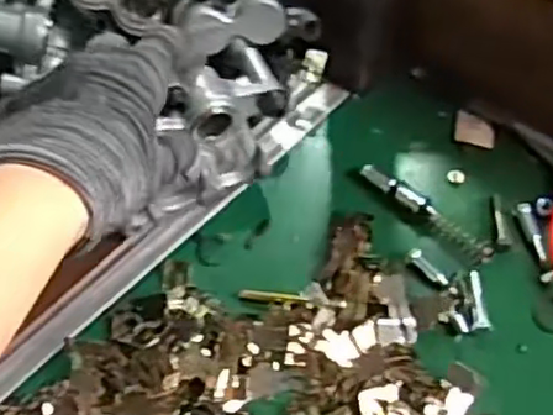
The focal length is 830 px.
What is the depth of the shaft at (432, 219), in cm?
45.8
